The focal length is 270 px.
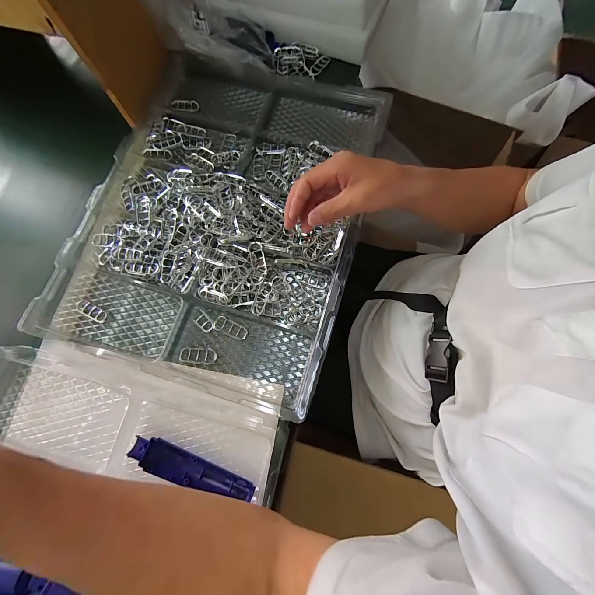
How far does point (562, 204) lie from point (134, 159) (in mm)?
598

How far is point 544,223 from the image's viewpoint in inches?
9.74

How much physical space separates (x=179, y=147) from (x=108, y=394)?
430 millimetres

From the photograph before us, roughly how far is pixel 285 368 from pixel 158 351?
0.190 meters

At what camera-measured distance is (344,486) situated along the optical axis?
1.612 ft

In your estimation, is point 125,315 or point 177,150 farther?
point 177,150

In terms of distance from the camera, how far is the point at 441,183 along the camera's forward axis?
0.325 m

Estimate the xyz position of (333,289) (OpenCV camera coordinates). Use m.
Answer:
(0.052, -0.012, 0.382)

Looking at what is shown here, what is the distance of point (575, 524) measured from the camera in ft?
0.503

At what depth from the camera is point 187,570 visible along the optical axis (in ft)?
0.625

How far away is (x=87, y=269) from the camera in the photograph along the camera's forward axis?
43.3 centimetres

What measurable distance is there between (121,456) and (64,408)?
10.8cm

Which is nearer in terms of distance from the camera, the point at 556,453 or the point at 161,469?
the point at 556,453

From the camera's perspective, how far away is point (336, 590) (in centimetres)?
18.3

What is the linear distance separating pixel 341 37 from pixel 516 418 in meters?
0.648

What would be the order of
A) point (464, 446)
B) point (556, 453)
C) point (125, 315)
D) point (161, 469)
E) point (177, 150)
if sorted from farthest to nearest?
point (177, 150) → point (125, 315) → point (161, 469) → point (464, 446) → point (556, 453)

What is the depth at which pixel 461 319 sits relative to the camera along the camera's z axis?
0.315 metres

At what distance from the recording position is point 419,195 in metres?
0.325

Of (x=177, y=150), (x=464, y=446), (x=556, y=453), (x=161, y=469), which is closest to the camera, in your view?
(x=556, y=453)

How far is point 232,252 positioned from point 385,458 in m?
0.436

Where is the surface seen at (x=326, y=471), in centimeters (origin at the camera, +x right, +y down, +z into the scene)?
(5.6, 33.5, 51.0)

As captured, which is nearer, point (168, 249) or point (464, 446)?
point (464, 446)

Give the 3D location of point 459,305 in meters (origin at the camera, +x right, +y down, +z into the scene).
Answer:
(0.197, 0.010, 0.322)
